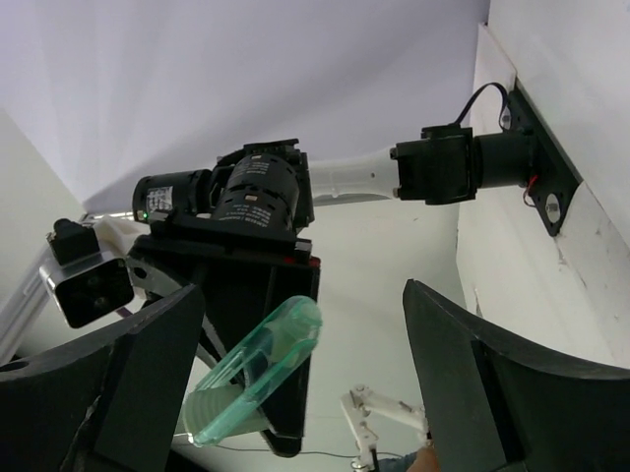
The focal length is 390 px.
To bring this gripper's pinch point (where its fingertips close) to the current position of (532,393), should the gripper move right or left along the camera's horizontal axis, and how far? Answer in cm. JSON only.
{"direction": "right", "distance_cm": 3.9}

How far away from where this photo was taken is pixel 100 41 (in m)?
0.653

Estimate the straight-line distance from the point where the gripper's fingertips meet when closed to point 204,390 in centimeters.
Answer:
6.4

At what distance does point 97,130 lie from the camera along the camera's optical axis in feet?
2.582

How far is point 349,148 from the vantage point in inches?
31.08

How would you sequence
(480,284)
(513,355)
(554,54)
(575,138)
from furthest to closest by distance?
(480,284) → (554,54) → (575,138) → (513,355)

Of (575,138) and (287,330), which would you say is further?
(575,138)

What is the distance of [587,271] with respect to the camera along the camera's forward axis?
13.62 inches

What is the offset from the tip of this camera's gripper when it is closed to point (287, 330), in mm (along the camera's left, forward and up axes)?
(6, 4, -17)

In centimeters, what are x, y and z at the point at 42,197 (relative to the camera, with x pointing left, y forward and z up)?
(67.1, 94.2, 10.2)

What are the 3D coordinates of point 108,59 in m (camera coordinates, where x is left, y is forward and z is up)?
(0.365, 0.674, 0.315)

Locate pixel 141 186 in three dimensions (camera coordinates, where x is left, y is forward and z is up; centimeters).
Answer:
(13.6, 29.9, 4.1)

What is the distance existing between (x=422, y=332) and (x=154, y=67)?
72.5 centimetres

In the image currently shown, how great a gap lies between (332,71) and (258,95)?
0.143 meters

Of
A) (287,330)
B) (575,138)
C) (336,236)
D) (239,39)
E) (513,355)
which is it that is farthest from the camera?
(336,236)

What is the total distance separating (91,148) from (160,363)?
87.0 centimetres

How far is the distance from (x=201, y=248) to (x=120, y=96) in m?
0.665

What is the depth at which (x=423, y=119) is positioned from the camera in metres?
0.731

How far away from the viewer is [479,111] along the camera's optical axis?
0.653 m

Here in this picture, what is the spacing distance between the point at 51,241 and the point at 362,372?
1.417 meters

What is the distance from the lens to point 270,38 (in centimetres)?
63.5

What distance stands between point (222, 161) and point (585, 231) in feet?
1.060

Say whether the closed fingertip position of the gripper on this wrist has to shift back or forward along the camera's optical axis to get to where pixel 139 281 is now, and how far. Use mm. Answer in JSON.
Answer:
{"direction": "forward", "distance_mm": 63}

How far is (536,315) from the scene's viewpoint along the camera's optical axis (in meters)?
0.495

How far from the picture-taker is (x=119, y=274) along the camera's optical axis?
0.241m

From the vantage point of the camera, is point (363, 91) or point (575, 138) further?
point (363, 91)

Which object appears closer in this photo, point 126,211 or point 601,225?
point 601,225
